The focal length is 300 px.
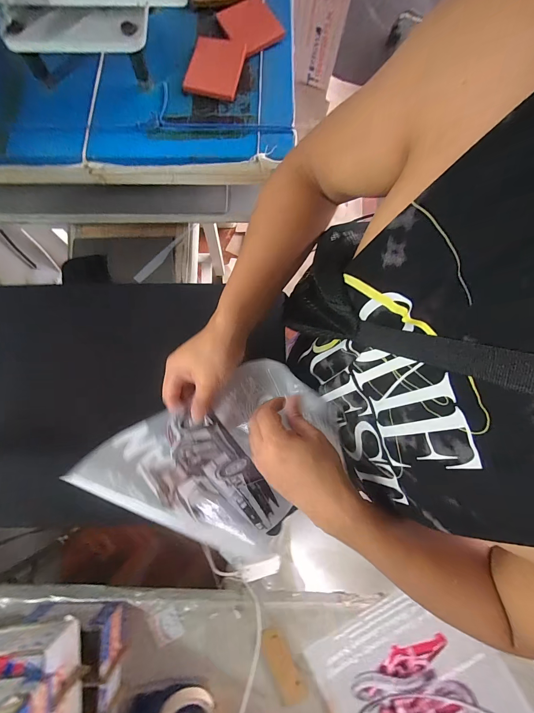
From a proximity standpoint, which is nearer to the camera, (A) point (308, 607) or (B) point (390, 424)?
(B) point (390, 424)

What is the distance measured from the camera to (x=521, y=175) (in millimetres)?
163

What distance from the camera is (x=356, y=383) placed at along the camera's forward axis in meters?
0.292

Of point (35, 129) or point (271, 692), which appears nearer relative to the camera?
point (35, 129)

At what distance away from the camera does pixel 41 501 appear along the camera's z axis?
548mm

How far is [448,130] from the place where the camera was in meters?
0.194

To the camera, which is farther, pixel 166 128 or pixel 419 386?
pixel 166 128

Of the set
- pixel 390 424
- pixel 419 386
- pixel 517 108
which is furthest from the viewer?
pixel 390 424

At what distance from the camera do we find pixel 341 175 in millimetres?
303

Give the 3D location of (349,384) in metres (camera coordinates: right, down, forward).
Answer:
(0.081, 0.030, 0.303)

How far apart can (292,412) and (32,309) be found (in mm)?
506

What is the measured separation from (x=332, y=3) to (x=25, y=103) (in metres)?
1.276

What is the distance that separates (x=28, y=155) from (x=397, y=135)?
525mm

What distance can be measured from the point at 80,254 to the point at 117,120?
11.16 inches

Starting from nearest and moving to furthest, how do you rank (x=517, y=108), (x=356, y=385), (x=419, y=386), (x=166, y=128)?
(x=517, y=108) < (x=419, y=386) < (x=356, y=385) < (x=166, y=128)

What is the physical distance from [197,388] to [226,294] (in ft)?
0.369

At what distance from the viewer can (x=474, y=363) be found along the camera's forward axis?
19.3cm

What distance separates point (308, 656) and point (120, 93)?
3.247 ft

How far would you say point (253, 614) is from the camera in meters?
0.547

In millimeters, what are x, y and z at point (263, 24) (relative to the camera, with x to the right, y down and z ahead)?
(-7, -510, 494)

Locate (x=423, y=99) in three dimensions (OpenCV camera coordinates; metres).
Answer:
(0.099, -0.162, 0.205)

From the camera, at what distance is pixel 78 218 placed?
0.601 meters

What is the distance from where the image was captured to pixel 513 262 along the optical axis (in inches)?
6.54
